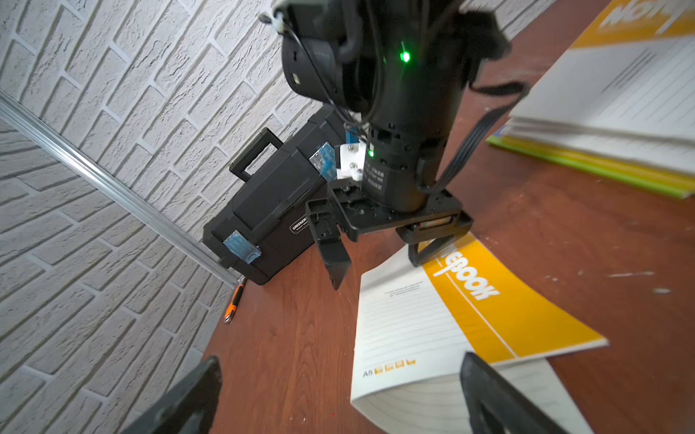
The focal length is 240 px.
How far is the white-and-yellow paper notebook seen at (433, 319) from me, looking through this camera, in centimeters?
22.4cm
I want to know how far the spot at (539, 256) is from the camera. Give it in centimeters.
20.3cm
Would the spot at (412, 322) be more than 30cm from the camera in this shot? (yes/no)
no
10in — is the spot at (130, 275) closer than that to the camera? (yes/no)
no
